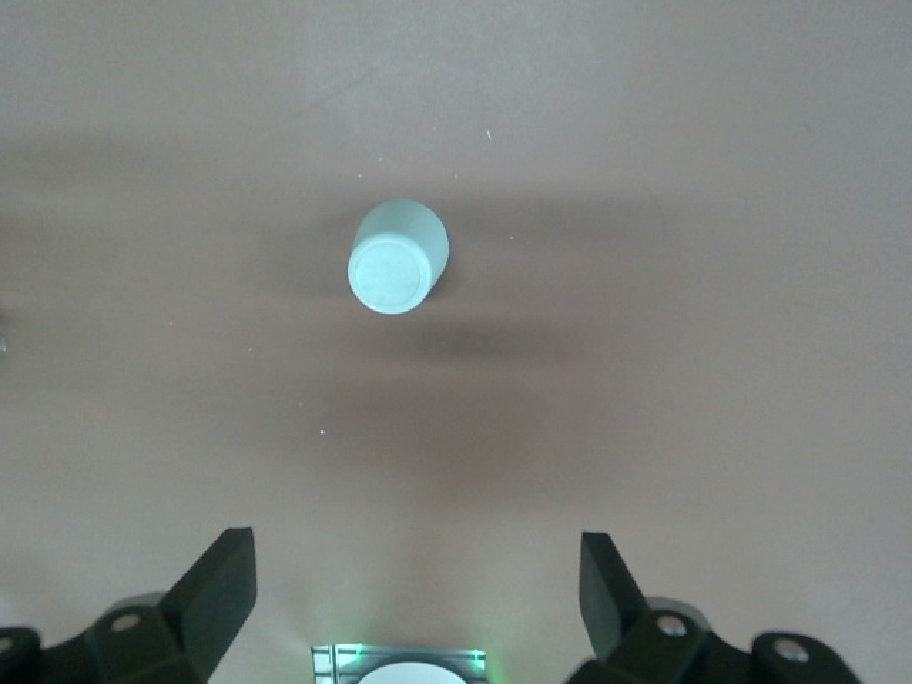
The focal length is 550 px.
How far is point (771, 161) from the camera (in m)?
0.415
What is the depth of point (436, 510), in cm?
54.6
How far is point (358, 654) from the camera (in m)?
0.628
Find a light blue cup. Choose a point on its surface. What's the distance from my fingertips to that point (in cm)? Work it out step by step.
Where the fingertips would meet: pixel (423, 545), depth: about 16.4 cm
Light blue cup: pixel (401, 252), depth: about 35.8 cm
Forward = object depth - fingertip depth = 35.8 - 16.4 = 19.4 cm
Right of the fingertips: about -2.7 cm
Down from the fingertips: about -11.9 cm
Straight-line distance = sqrt(forward^2 + right^2 + down^2) = sqrt(19.4^2 + (-2.7)^2 + (-11.9)^2) = 22.9 cm
